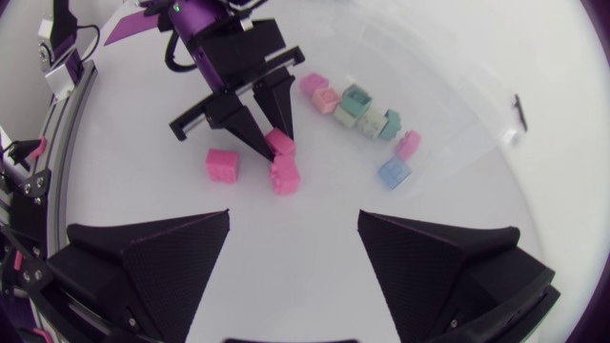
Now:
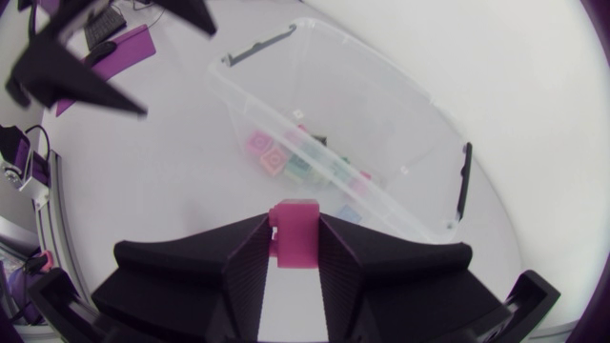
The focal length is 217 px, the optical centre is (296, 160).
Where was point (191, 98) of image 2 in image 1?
hidden
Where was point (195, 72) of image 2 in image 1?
hidden
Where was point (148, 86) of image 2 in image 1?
hidden
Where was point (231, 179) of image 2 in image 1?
hidden
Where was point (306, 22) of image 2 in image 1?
out of view
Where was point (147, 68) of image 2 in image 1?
hidden
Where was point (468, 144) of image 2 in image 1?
[514, 95]
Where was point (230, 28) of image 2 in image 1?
[290, 12]
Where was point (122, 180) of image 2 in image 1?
[157, 93]
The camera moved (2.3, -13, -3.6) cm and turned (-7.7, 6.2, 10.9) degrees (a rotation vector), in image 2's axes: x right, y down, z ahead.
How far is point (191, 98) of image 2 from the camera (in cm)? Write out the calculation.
Same point in image 1: hidden, so can't triangulate
Depth ~ 37.5 cm
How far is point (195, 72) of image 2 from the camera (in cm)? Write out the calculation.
Same point in image 1: hidden, so can't triangulate
Depth ~ 40.9 cm
